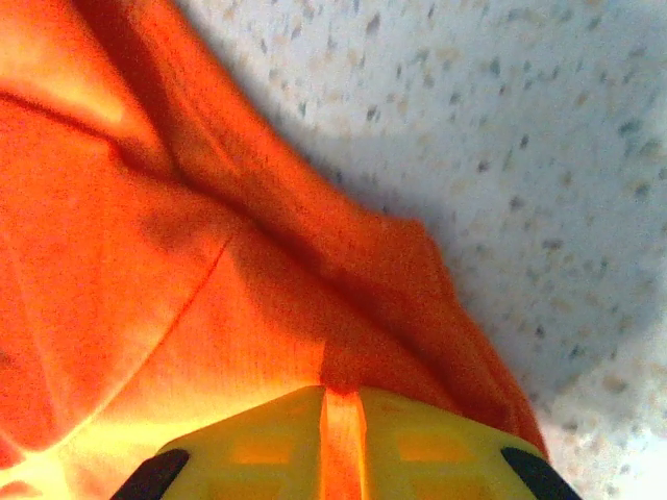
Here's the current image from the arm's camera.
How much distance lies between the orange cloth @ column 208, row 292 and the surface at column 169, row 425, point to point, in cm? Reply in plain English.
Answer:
The estimated distance from the surface at column 169, row 425 to the orange cloth @ column 208, row 292 is 4.5 centimetres.
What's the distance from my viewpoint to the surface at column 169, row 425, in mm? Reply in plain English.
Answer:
The depth of the surface at column 169, row 425 is 118 millimetres.
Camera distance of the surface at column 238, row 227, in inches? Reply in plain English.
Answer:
The camera is separated from the surface at column 238, row 227 by 4.0 inches.
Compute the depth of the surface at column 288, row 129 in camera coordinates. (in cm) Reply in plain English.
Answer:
The range from the camera to the surface at column 288, row 129 is 10.1 centimetres.
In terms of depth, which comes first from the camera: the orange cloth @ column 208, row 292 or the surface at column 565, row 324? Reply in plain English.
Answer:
The nearer to the camera, of the orange cloth @ column 208, row 292 and the surface at column 565, row 324, is the surface at column 565, row 324.
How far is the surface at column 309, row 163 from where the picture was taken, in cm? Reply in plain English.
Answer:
Looking through the camera, the surface at column 309, row 163 is about 10.0 centimetres away.
